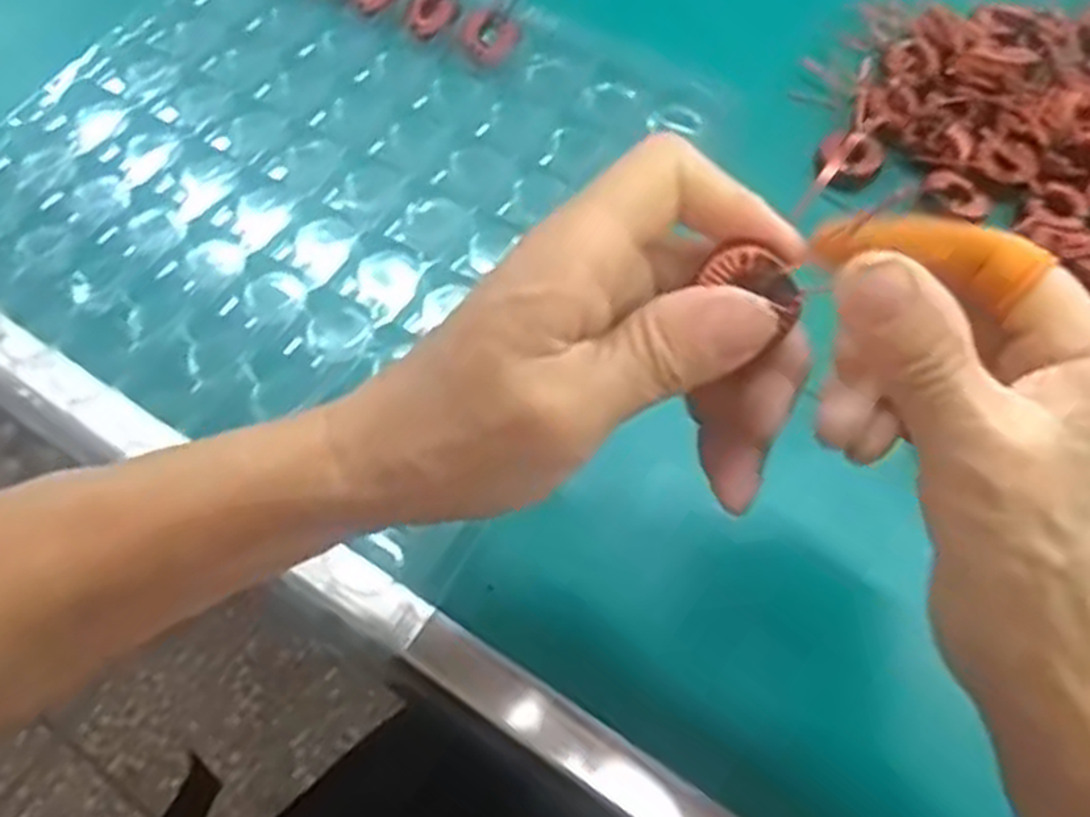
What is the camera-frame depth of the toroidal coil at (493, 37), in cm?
48.3
